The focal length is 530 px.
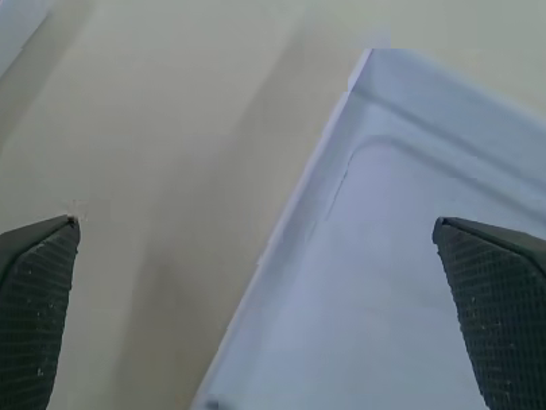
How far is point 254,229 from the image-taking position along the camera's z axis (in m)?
0.15

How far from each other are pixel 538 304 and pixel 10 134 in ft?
0.42

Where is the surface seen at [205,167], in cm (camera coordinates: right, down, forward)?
(-2.0, -1.1, 15.3)

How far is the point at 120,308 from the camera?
13.0cm

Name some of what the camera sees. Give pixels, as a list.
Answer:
- lid [436,323]

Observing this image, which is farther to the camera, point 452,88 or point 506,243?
point 452,88

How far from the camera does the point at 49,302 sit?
0.267 feet

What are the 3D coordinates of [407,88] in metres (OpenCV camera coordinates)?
(0.045, -0.039, 0.184)

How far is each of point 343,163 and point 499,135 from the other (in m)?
0.06

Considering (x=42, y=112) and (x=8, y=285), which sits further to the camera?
(x=42, y=112)

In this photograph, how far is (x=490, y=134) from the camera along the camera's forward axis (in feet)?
0.61

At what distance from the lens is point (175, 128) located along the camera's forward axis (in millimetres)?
155

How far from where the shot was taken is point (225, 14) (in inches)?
7.03

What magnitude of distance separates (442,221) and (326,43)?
0.322ft

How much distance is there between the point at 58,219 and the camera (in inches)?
3.67

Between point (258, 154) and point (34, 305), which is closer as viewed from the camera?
point (34, 305)

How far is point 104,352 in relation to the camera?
0.407 ft

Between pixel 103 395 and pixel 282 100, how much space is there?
10.2 cm
